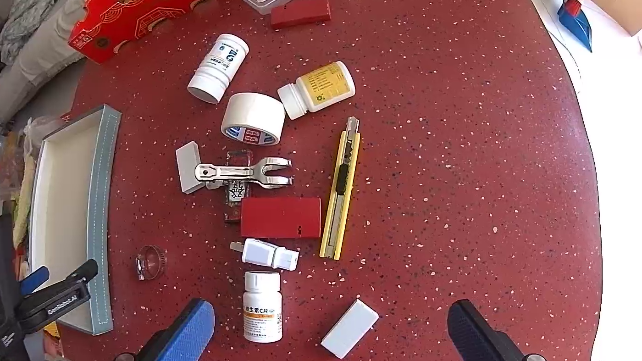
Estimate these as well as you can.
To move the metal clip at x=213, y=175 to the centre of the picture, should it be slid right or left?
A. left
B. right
B. right
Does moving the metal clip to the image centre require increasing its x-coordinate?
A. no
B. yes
B. yes
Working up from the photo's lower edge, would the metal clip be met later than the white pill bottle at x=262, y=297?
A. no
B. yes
B. yes
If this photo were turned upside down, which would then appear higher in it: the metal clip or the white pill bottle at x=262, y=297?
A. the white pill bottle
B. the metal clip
A. the white pill bottle
